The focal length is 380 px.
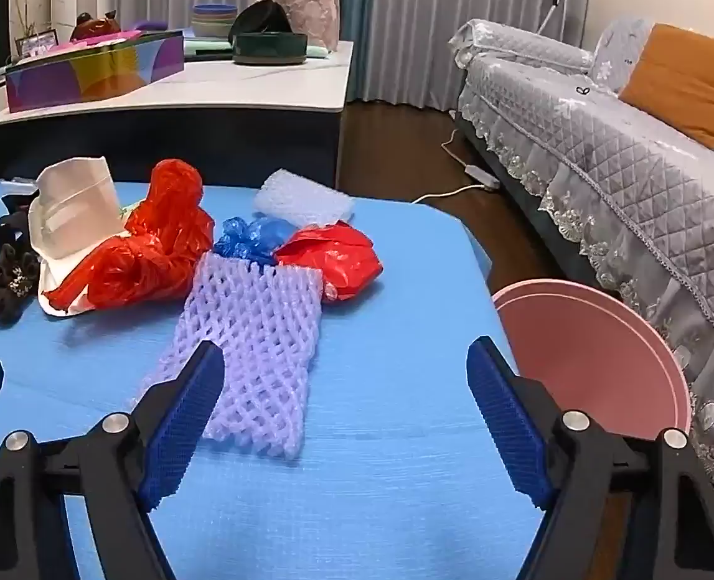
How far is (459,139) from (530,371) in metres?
1.452

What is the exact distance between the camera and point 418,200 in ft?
3.587

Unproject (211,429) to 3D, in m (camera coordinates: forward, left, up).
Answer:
(0.177, 0.073, -0.073)

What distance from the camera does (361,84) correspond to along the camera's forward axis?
1.945m

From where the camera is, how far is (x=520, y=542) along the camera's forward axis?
0.509 ft

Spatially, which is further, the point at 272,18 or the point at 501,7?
the point at 501,7

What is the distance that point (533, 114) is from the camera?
2.905 feet

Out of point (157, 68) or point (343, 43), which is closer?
point (157, 68)

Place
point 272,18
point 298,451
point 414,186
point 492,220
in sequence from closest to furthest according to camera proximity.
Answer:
point 298,451 < point 272,18 < point 492,220 < point 414,186

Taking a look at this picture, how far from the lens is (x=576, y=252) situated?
2.372 ft

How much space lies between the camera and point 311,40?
761 mm

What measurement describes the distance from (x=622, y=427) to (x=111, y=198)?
57.3cm

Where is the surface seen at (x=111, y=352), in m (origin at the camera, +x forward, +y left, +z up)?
(0.220, 0.166, -0.047)

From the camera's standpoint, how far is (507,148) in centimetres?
106.4

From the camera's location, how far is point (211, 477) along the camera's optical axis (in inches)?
6.80

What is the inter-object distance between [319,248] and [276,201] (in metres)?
0.098

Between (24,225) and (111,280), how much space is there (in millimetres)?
164

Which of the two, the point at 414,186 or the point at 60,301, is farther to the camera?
the point at 414,186

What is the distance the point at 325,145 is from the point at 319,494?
0.330 metres

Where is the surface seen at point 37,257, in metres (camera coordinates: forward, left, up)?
(0.243, 0.274, 0.019)

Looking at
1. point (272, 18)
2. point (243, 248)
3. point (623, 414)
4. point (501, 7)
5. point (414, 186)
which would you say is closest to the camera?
point (243, 248)

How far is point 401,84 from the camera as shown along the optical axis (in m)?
1.978

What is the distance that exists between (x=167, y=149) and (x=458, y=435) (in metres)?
0.403
